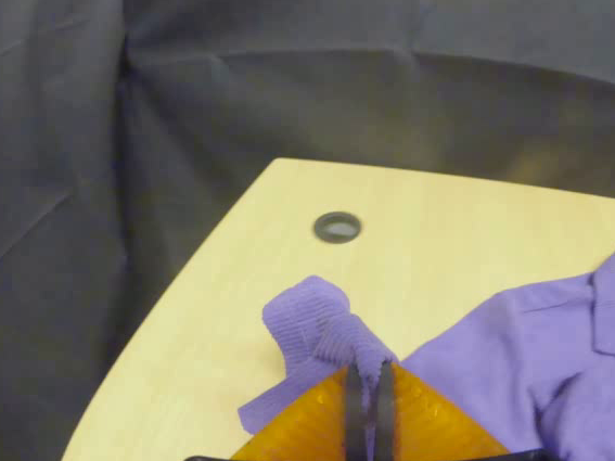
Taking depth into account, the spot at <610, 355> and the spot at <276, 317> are 278 millimeters apart.
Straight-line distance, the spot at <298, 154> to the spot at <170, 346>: 410 millimeters.
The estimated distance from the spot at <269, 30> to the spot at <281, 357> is 506 millimeters.
